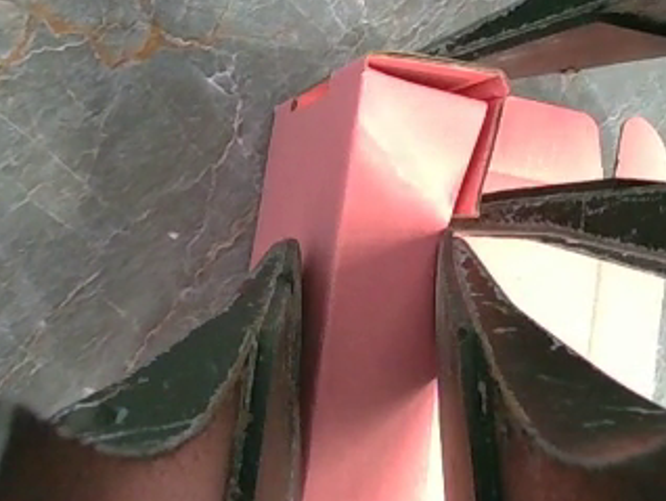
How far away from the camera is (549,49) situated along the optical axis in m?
0.160

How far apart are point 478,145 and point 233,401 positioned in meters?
0.074

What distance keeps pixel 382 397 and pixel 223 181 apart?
8.3 centimetres

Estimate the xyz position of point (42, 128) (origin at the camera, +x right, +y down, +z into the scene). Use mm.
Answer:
(-63, -27, 181)

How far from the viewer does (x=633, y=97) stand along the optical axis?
0.276 m

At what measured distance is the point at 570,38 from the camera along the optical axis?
15.2 centimetres

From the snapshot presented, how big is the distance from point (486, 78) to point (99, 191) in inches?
3.77

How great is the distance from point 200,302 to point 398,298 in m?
0.078

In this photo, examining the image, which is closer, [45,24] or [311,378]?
[311,378]

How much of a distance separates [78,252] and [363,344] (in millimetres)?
81

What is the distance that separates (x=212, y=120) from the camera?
200 mm

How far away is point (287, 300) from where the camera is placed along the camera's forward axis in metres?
0.119

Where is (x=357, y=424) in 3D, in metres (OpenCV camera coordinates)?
(0.004, 0.028, 0.137)

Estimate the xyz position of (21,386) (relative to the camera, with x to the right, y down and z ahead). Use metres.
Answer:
(-0.067, 0.029, 0.185)

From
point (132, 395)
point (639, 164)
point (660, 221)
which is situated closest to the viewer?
point (132, 395)

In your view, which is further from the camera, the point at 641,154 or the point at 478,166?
the point at 641,154

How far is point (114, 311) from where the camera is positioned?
0.193 meters

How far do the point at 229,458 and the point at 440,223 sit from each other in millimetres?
76

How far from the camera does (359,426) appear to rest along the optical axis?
0.452 ft

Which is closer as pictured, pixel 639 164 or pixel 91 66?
pixel 91 66

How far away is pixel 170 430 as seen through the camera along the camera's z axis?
0.072m

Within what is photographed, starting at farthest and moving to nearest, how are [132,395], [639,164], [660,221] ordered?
1. [639,164]
2. [660,221]
3. [132,395]

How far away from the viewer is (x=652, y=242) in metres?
0.135
